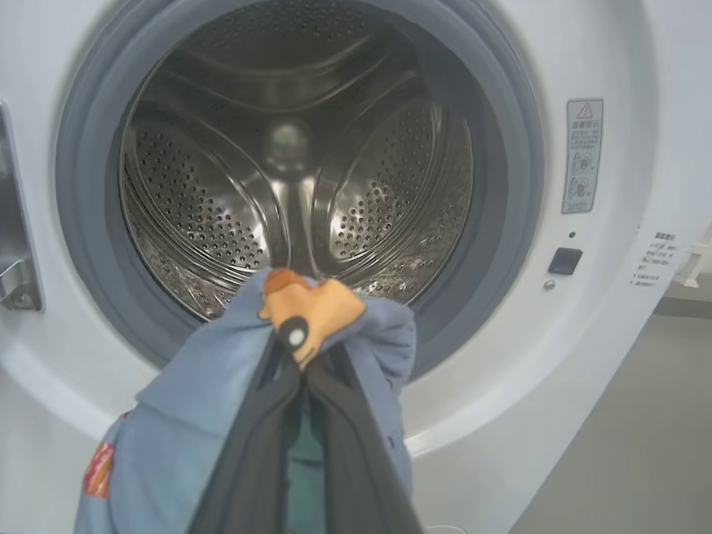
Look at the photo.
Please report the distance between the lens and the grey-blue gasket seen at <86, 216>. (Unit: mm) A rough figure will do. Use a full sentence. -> The distance between the camera and the grey-blue gasket seen at <86, 216> comes out to 224 mm.
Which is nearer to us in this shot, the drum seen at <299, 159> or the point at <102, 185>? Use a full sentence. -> Between the drum seen at <299, 159> and the point at <102, 185>, the lens is nearest to the point at <102, 185>.
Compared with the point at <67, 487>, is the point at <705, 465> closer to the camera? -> no
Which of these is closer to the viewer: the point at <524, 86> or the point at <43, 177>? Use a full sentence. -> Of the point at <524, 86> and the point at <43, 177>, the camera is closer to the point at <43, 177>.
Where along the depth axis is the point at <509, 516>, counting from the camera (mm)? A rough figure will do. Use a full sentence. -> Relative to the camera, the point at <509, 516> sits at a depth of 487 mm.
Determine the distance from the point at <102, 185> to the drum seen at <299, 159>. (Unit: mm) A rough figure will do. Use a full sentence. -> The real-world distance between the point at <102, 185> and the drum seen at <299, 159> is approximately 337 mm.
